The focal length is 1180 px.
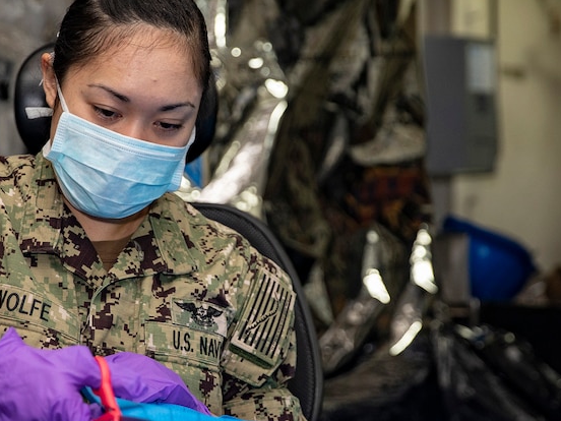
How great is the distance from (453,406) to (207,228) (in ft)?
5.09

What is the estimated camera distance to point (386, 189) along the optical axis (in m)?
3.01

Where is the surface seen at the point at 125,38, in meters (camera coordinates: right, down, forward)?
(-0.19, -0.21, 1.45)

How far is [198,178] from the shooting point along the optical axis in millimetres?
2504

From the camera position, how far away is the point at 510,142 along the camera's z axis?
5.42m

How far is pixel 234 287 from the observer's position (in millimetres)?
1577

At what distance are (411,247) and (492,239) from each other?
114cm

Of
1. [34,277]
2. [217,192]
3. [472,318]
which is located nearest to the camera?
[34,277]

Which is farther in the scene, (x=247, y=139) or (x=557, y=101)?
(x=557, y=101)

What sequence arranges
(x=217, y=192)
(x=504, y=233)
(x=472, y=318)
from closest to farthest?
(x=217, y=192), (x=472, y=318), (x=504, y=233)

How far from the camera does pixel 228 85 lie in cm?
277

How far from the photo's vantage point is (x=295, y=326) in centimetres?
163

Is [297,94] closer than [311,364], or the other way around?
[311,364]

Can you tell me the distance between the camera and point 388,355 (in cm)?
294

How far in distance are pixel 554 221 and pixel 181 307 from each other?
448 cm

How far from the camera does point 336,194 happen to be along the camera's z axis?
297 centimetres

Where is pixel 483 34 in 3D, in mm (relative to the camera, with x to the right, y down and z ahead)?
(838, -729, 4882)

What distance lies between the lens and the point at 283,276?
5.38 ft

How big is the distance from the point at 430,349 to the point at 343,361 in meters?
0.24

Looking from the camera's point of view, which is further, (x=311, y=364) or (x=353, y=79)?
(x=353, y=79)

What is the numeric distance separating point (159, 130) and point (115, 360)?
39 cm

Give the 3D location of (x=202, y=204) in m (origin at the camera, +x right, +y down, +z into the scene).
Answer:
(-0.12, -0.01, 1.75)

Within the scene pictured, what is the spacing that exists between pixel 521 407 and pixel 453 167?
50.1 inches
